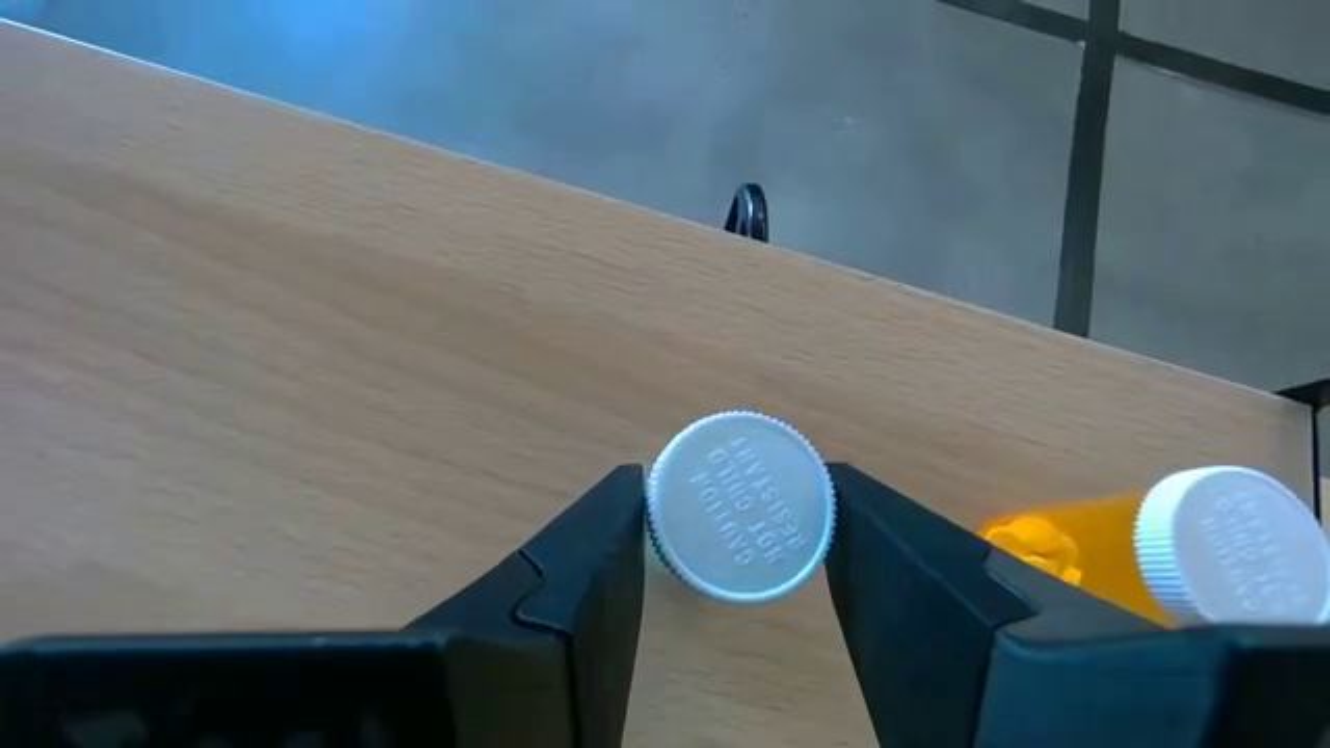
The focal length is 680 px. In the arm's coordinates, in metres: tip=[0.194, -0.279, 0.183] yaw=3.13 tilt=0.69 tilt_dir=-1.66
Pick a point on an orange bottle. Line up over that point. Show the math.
Orange bottle: pixel (1164, 545)
Going straight down, the gripper lands at: (745, 489)
Error right in the image: about 0.060 m
Error up in the image: about -0.009 m
Image right, in the arm's axes = (cos(yaw), sin(yaw)) = (cos(3.13), sin(3.13)) = (-1.000, 0.012)
Image up, in the arm's axes = (-sin(yaw), cos(yaw)) = (-0.012, -1.000)
Move = error right * image right + error up * image up = 0.060 * (-1.000, 0.012) + (-0.009) * (-0.012, -1.000) = (-0.060, 0.010) m
Goal = tip + move = (0.194, -0.279) + (-0.060, 0.010) = (0.134, -0.269) m
Length of the move = sqrt((-0.060)^2 + 0.010^2) = 0.061 m
Already lined up (within 0.02 m)? 0.061 >= 0.02, so no
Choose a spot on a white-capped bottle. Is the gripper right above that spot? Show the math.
White-capped bottle: pixel (742, 505)
Going straight down, the gripper lands at: (745, 489)
Error right in the image: about -0.003 m
Error up in the image: about -0.005 m
Image right, in the arm's axes = (cos(yaw), sin(yaw)) = (cos(3.13), sin(3.13)) = (-1.000, 0.012)
Image up, in the arm's axes = (-sin(yaw), cos(yaw)) = (-0.012, -1.000)
Move = error right * image right + error up * image up = -0.003 * (-1.000, 0.012) + (-0.005) * (-0.012, -1.000) = (0.003, 0.005) m
Goal = tip + move = (0.194, -0.279) + (0.003, 0.005) = (0.197, -0.274) m
Length of the move = sqrt(0.003^2 + 0.005^2) = 0.006 m
Lined up (within 0.02 m)? 0.006 < 0.02, so yes
